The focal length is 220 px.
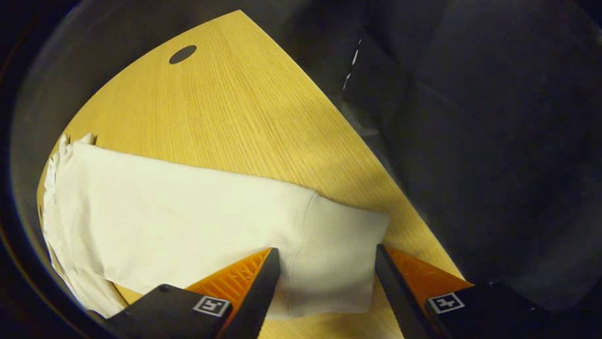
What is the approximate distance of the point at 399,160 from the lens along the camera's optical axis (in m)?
0.678

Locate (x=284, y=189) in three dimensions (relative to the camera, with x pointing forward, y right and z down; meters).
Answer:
(0.162, -0.013, 0.017)

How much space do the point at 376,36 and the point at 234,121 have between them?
1.722ft

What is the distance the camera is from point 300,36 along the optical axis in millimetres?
501

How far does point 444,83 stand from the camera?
33.5 cm

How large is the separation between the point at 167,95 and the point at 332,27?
1.675 feet

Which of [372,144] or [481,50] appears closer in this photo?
[481,50]

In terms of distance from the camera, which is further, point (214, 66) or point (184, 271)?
point (214, 66)

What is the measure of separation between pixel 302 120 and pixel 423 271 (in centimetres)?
16.6

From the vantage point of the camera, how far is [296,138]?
0.601 ft

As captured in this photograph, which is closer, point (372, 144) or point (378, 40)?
point (378, 40)

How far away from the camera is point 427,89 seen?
396mm

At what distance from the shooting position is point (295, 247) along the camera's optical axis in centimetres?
14.5

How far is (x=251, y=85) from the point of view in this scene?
21.9 centimetres

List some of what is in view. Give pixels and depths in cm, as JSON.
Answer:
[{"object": "counter", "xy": [233, 110], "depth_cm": 20.7}]

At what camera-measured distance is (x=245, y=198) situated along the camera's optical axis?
16.4 centimetres

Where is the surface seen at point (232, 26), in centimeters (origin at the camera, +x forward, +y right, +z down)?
(30.2, -14.3, -30.2)

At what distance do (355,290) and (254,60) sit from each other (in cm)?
30.0
